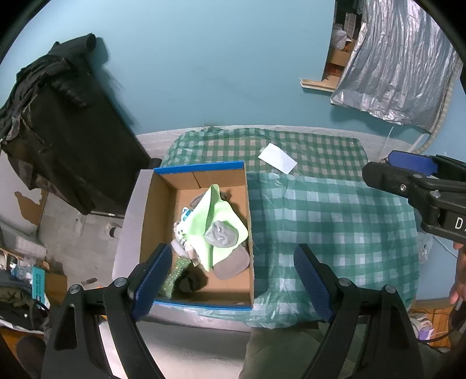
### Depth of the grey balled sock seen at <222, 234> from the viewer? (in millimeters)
348 millimeters.

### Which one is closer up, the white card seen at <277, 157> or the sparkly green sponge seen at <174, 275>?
The sparkly green sponge.

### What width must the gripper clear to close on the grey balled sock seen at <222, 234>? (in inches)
2.5 inches.

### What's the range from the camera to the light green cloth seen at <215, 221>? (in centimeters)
37.0 centimeters.

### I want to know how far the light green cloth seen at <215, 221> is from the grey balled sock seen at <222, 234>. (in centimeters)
3.6 centimeters.

